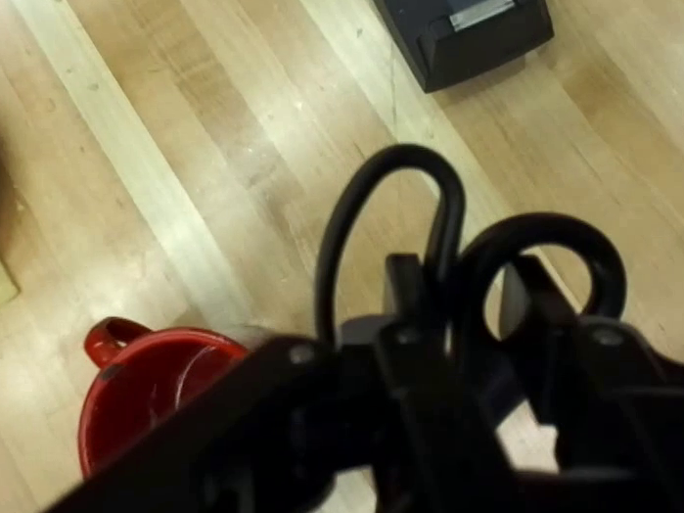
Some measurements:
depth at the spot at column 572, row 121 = 13 inches.
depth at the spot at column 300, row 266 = 14 inches.
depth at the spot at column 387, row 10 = 12 inches.
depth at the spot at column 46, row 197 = 15 inches.
